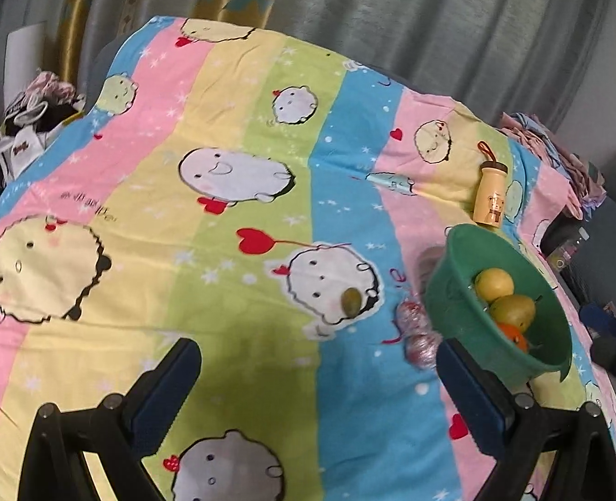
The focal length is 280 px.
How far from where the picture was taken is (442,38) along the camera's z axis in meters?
0.703

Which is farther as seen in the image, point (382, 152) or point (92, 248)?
point (382, 152)

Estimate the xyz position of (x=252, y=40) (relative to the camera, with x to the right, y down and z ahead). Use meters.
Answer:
(-0.106, -0.384, 0.405)

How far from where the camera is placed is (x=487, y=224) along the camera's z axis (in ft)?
1.597

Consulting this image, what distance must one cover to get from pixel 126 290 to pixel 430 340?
10.45 inches

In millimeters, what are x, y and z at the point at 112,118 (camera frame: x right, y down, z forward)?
(-345, -232, 366)

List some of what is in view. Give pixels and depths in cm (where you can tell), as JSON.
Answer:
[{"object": "green bowl", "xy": [454, 281], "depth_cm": 22.6}, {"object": "green pear", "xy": [513, 310], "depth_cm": 25.3}, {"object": "small green fruit", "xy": [351, 301], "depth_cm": 26.1}, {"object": "striped cartoon blanket", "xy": [211, 254], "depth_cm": 25.7}, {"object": "orange", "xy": [513, 335]}, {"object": "yellow lemon", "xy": [494, 284], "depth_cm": 30.0}]

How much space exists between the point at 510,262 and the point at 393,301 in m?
0.195

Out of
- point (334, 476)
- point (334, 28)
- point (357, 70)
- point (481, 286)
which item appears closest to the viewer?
point (334, 476)

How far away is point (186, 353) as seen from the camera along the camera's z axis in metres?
0.096

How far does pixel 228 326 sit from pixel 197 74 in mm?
426

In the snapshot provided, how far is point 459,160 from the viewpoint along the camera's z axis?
510 millimetres

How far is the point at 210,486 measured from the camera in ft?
0.388

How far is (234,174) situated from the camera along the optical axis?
0.370 m

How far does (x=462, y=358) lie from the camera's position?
8.6 cm

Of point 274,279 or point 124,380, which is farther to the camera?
point 274,279

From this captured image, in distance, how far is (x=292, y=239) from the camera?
0.309 m

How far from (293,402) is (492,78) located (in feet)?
4.158
